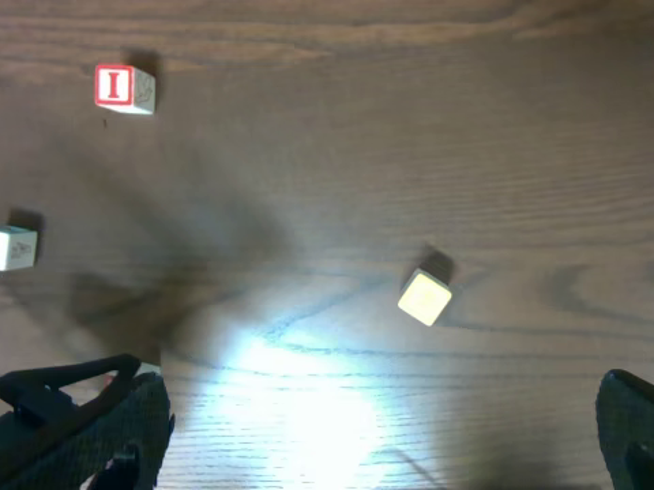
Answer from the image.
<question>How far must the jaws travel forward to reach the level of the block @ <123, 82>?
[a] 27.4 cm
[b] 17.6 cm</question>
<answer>a</answer>
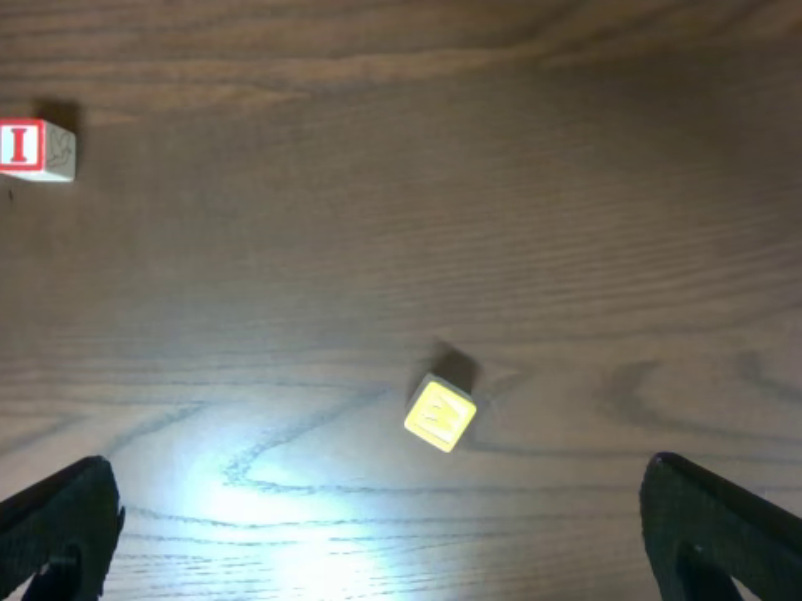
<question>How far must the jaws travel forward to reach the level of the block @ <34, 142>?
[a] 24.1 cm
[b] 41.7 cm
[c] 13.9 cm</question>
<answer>a</answer>
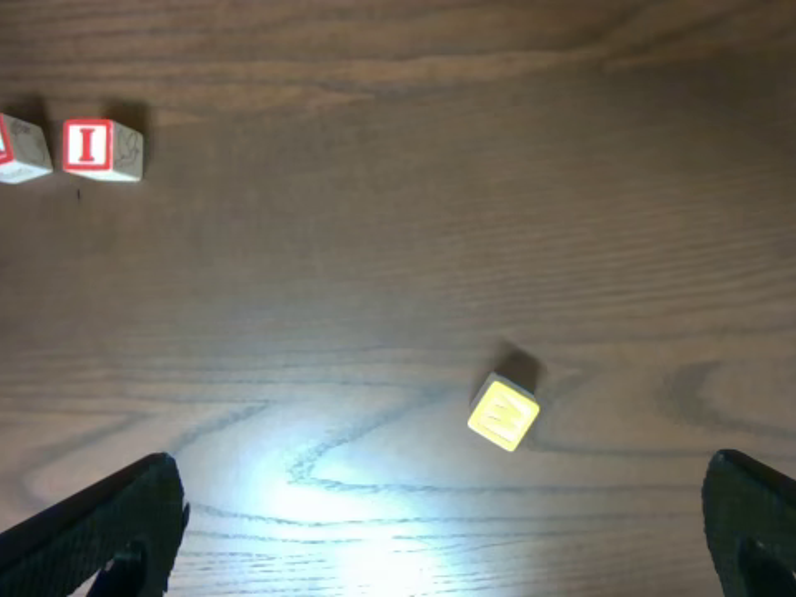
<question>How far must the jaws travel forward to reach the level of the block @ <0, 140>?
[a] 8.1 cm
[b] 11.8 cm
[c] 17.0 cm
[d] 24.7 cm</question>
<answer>d</answer>
